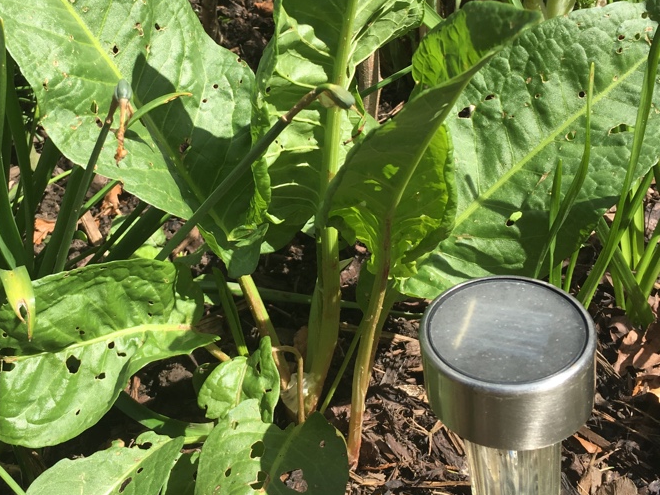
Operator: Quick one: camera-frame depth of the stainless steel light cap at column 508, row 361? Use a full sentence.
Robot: The distance between the lens and the stainless steel light cap at column 508, row 361 is 38.5 centimeters.
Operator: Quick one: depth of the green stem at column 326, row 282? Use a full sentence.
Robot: The distance between the lens and the green stem at column 326, row 282 is 53.8 centimeters.
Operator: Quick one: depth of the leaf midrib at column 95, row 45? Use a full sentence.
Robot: The distance between the lens and the leaf midrib at column 95, row 45 is 54.7 centimeters.
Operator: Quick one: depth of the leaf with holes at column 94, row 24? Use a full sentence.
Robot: The distance between the lens and the leaf with holes at column 94, row 24 is 54.9 centimeters.
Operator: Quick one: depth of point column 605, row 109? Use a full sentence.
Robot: The distance between the lens and point column 605, row 109 is 54.7 centimeters.
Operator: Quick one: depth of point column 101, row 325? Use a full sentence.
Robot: The distance between the lens and point column 101, row 325 is 50.6 centimeters.
